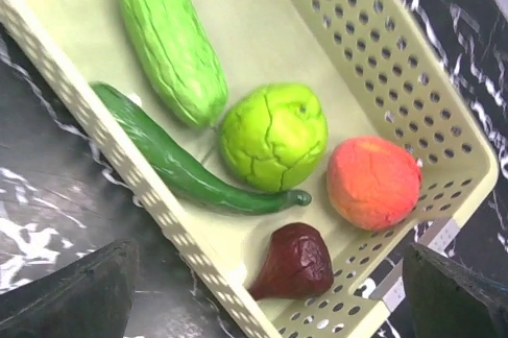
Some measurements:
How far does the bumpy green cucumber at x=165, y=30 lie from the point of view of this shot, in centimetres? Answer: about 26.4 cm
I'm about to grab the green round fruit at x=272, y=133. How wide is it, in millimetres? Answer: about 66 mm
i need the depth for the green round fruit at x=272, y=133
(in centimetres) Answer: about 26.3 cm
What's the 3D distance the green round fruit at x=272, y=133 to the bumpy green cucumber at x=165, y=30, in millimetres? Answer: about 87 mm
